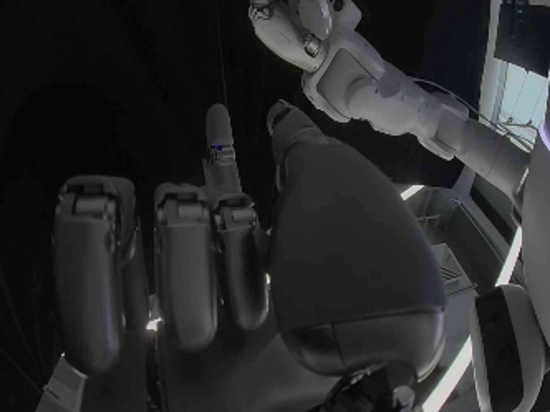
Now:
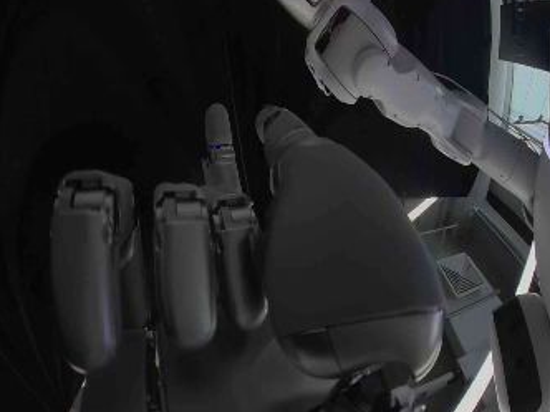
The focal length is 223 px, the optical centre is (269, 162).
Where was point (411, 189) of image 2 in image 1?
[399, 175]
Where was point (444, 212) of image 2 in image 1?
[428, 202]
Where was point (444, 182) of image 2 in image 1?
[430, 172]
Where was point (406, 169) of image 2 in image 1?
[393, 153]
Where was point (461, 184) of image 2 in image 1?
[446, 175]
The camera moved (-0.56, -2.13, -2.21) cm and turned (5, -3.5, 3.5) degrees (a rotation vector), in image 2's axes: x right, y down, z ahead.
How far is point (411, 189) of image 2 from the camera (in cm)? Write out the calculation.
Same point in image 1: (399, 175)
Lens distortion: too large to triangulate
Estimated depth ≈ 130.7 cm
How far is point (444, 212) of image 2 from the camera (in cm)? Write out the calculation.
Same point in image 1: (428, 202)
Lens distortion: too large to triangulate
Estimated depth ≈ 249.4 cm
